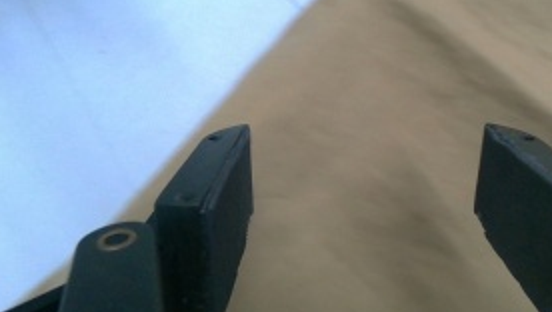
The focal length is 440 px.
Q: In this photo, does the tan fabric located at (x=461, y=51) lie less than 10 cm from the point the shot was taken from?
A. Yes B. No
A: B. No
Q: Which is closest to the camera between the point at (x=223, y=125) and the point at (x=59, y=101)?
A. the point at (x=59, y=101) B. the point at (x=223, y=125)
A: B. the point at (x=223, y=125)
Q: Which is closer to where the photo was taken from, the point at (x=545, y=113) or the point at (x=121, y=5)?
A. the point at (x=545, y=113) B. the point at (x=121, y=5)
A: A. the point at (x=545, y=113)
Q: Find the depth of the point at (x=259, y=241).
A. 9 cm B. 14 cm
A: B. 14 cm
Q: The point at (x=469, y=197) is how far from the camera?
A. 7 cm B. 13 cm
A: B. 13 cm
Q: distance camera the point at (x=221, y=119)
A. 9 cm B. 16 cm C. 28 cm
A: B. 16 cm
